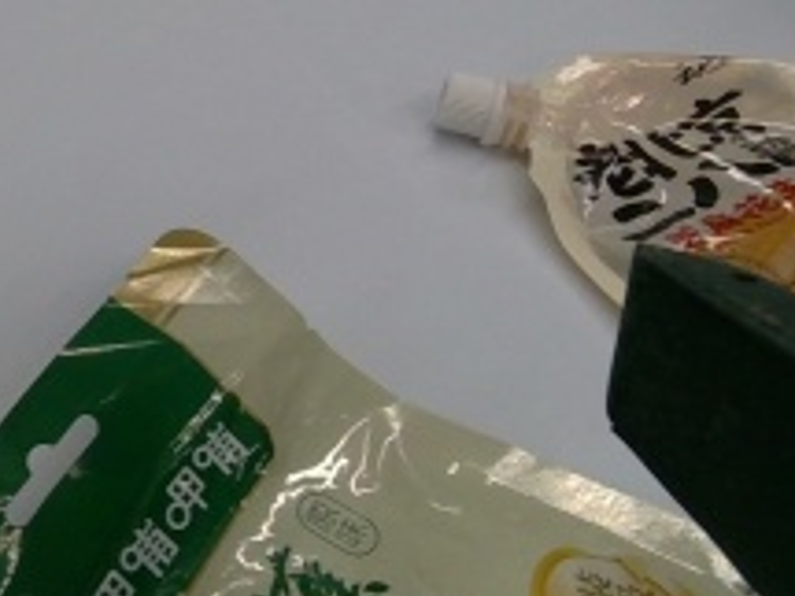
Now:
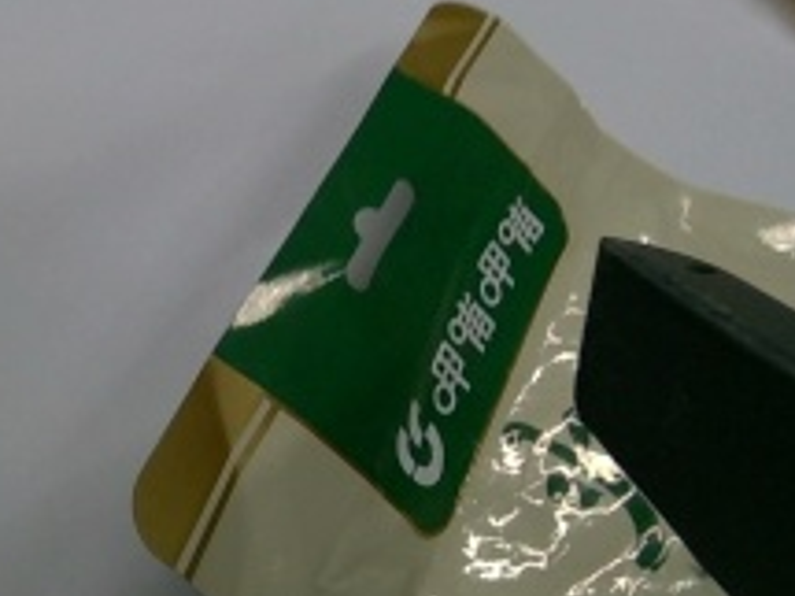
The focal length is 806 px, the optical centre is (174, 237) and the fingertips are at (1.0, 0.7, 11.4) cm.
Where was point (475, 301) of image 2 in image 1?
[157, 527]
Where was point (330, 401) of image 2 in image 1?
out of view
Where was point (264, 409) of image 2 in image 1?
out of view
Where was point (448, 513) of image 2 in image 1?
out of view
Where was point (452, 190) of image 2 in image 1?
[143, 421]
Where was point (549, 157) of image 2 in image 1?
[260, 381]
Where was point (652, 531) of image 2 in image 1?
out of view
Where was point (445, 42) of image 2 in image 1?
[166, 271]
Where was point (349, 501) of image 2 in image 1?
out of view
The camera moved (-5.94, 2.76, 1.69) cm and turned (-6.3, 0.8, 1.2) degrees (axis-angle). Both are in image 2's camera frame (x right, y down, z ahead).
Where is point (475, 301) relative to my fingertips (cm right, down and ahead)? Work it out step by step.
Same point in image 1: (157, 527)
Lens distortion: small
Corrected for the turn = (157, 527) rotated by (6.3, -0.8, -1.2) degrees = (151, 431)
Parallax in x = 151 - 475 = -324 px
Pixels from centre = 151 - 174 = -23 px
Depth = (focal length * move right - pixels from centre * move ahead) / parallax = (806 * (-5.94) - (-23) * 1.69) / (-324) = (-4787.64 - (-38.87)) / (-324) = -4748.77 / (-324) = 14.7 cm
Right of the camera = (x - centre x) * depth / focal length = (475 - 174) * 14.7 / 806 = 5.5 cm
Down from the camera = (y - centre y) * depth / focal length = (301 - 237) * 14.7 / 806 = 1.2 cm
From the fingertips = (right, down, depth) - fingertips = (5.5, 1.2, 14.7) - (1.0, 0.7, 11.4) = (4.5, 0.5, 3.3) cm
Between the fingers? no
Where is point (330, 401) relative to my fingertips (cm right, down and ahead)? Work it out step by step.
Same point in image 1: out of view, so can't triangulate
Estimated depth: about 12.4 cm
Right of the camera = (x - centre x) * depth / focal length = (330 - 174) * 12.4 / 806 = 2.4 cm
Down from the camera = (y - centre y) * depth / focal length = (401 - 237) * 12.4 / 806 = 2.5 cm
From the fingertips = (right, down, depth) - fingertips = (2.4, 2.5, 12.4) - (1.0, 0.7, 11.4) = (1.4, 1.8, 1.0) cm
Between the fingers? no
